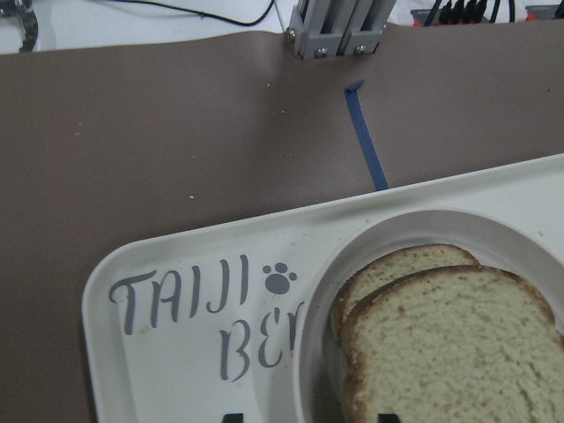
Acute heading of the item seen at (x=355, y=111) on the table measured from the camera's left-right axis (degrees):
81
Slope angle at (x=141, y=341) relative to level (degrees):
1
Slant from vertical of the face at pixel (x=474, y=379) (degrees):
85
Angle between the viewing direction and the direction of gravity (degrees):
25
